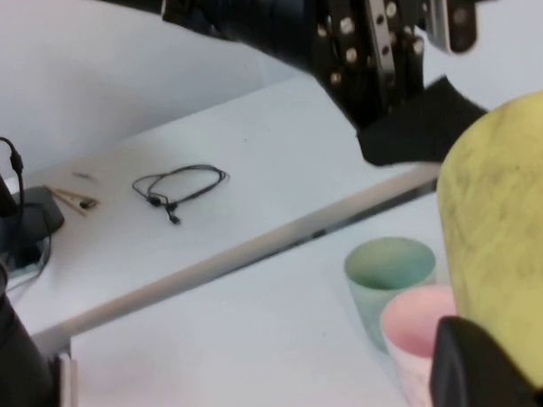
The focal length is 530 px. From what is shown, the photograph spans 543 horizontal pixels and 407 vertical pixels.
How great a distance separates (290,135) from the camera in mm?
1017

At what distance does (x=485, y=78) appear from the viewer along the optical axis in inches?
30.07

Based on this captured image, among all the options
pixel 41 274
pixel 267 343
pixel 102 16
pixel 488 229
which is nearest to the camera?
pixel 488 229

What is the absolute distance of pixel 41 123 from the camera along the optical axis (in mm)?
1236

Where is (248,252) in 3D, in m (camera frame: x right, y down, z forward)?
(-0.032, 0.067, 0.735)

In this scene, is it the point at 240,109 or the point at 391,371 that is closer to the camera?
the point at 391,371

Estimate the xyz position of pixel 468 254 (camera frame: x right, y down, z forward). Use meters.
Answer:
(0.045, 0.012, 0.125)

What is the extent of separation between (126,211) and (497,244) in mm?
833

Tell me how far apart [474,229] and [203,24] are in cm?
25.6

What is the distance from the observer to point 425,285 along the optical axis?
424 mm

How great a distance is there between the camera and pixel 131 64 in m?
1.260

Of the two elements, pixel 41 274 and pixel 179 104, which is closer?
pixel 41 274

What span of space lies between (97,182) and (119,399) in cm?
60.5

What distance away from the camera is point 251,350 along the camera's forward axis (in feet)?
1.730

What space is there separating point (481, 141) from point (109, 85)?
4.028 feet

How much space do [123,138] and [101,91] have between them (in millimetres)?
123

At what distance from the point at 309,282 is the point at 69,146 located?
2.904 feet

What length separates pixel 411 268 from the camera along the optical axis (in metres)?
0.486

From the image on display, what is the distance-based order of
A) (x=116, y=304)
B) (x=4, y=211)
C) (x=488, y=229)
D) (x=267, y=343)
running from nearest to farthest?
1. (x=488, y=229)
2. (x=267, y=343)
3. (x=116, y=304)
4. (x=4, y=211)

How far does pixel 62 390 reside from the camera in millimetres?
528

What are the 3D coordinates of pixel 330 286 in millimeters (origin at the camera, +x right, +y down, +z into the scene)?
(65, 91, 584)

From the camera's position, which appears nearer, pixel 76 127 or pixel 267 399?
pixel 267 399

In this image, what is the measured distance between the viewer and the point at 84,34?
1.193 m
